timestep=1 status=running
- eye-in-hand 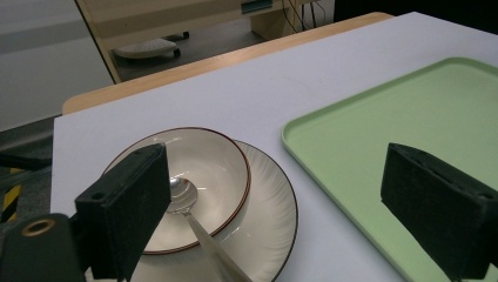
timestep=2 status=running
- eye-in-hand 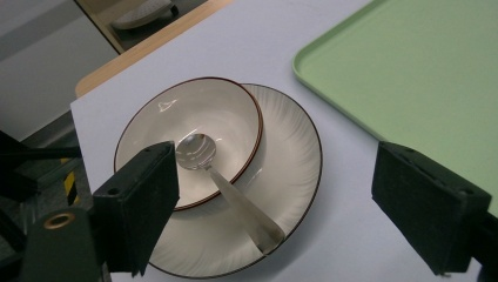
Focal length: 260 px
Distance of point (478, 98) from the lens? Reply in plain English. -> About 8.4 inches.
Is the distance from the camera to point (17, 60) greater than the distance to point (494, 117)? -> Yep.
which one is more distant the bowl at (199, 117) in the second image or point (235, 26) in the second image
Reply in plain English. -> Point (235, 26) in the second image lies farther out.
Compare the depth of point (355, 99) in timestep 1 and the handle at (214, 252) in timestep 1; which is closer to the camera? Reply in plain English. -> The handle at (214, 252) in timestep 1, I think.
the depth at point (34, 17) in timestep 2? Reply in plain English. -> It's 40.1 inches away.
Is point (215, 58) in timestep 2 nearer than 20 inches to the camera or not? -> Yep.
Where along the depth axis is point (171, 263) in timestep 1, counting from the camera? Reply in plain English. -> Roughly 6.0 inches from the viewpoint.
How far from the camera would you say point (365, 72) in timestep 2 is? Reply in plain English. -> Depth: 10.3 inches.
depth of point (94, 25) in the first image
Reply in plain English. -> Point (94, 25) in the first image sits about 45.4 inches away.
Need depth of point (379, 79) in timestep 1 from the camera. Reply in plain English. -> Approximately 15.9 inches.
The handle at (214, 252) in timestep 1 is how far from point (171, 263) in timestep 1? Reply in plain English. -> Close to 1.6 inches.
